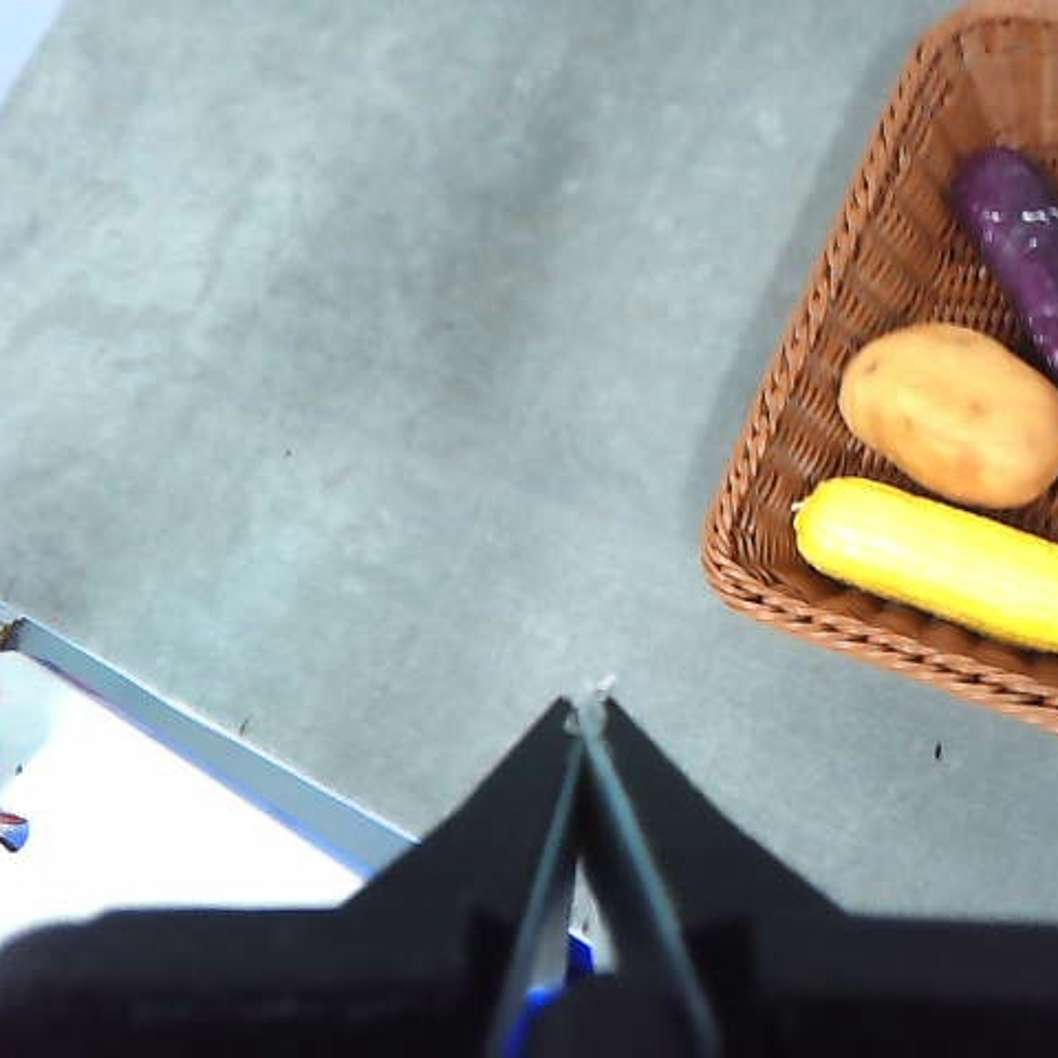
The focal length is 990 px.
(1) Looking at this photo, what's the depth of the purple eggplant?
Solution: ~39.9 centimetres
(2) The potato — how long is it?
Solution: ~8.6 centimetres
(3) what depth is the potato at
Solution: ~36.7 centimetres
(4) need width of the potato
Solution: ~5.7 centimetres
